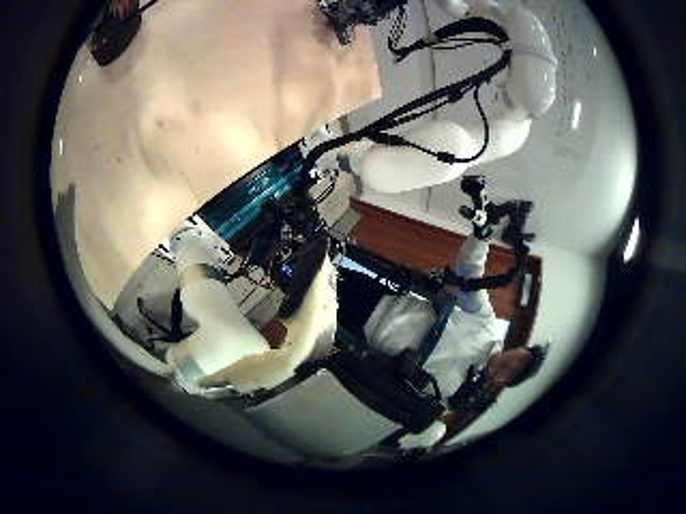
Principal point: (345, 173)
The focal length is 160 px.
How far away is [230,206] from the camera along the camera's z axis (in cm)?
35.6

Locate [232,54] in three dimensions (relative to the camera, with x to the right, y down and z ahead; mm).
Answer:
(-228, -241, 234)

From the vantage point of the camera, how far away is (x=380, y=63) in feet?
3.240

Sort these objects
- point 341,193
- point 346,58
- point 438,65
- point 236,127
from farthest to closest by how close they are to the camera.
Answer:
1. point 341,193
2. point 438,65
3. point 346,58
4. point 236,127

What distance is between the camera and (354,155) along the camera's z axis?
39.7 centimetres

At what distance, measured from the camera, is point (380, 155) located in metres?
0.271

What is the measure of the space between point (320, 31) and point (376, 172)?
0.440 m

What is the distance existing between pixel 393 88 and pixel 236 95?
1058mm

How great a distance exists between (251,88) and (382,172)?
1.042ft

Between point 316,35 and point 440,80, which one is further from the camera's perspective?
point 440,80

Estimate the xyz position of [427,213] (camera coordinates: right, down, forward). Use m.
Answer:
(0.815, 0.392, 1.483)

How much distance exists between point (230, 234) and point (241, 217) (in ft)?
0.198

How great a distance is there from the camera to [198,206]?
0.834 feet

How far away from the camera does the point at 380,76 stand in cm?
104.6

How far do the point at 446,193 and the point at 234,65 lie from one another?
1.517 m

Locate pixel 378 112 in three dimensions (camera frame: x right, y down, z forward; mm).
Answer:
(262, -490, 1237)

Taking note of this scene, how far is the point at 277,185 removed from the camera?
0.454 metres

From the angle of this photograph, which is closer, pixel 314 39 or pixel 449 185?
pixel 314 39

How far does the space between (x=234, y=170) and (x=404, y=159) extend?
33.5cm

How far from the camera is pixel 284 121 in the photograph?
14.61 inches

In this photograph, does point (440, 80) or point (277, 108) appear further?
point (440, 80)

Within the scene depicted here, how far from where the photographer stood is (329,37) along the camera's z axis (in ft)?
1.302

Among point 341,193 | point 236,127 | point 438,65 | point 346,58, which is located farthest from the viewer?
point 341,193
